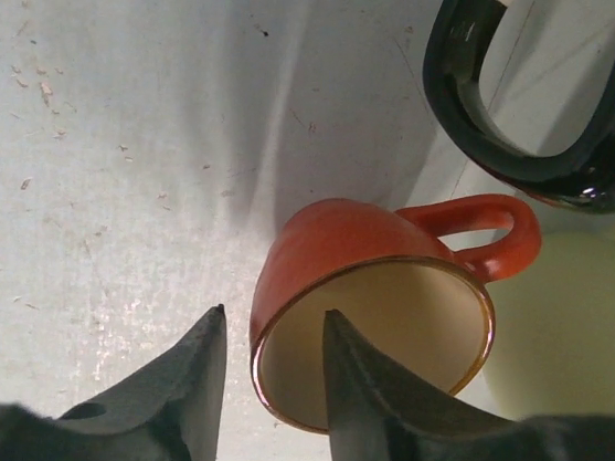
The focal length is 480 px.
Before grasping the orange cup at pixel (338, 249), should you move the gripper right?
Yes.
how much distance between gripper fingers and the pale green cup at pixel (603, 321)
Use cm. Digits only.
9.7
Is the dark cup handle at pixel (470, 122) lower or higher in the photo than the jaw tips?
Higher.
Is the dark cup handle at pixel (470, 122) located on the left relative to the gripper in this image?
No.
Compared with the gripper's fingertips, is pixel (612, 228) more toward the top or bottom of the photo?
Top.
